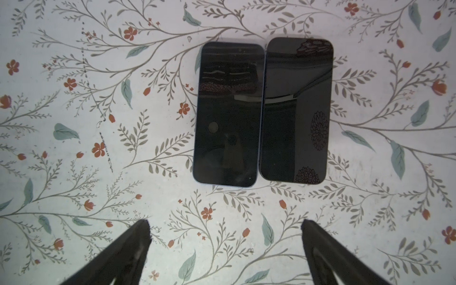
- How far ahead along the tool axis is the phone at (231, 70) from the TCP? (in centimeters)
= 13.0
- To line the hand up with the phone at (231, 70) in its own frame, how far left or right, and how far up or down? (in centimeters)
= right: 0.5, up: 7.3
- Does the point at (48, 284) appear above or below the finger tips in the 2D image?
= Below.
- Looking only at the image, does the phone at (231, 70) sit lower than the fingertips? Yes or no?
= No.
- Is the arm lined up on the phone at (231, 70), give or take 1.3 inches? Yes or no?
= No.
